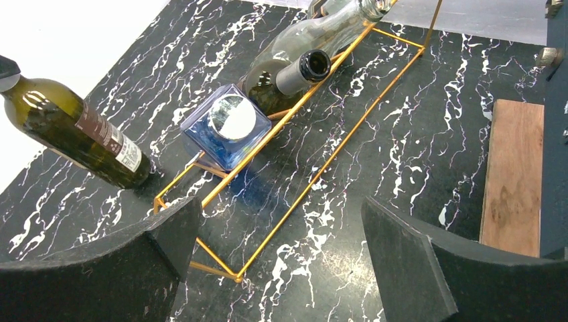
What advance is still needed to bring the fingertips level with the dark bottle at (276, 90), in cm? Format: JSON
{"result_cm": 18.9}
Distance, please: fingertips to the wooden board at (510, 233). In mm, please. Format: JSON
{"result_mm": 369}
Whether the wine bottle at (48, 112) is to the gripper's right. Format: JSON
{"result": false}
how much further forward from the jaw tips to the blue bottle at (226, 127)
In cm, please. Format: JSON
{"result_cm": 8.1}
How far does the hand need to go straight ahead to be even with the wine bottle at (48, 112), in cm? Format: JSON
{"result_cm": 18.6}
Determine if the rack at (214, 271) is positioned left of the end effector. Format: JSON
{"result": true}
